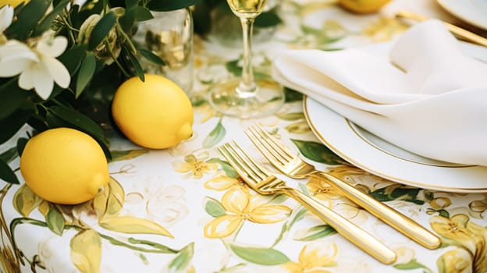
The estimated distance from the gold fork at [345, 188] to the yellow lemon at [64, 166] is 218 millimetres.
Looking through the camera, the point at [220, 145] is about 750 millimetres away.
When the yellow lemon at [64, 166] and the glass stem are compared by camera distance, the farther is the glass stem.
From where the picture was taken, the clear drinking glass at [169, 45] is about 791 millimetres away.
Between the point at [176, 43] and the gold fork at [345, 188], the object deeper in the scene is the point at [176, 43].
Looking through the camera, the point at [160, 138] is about 710 millimetres away.
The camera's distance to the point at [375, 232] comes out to 645 millimetres.
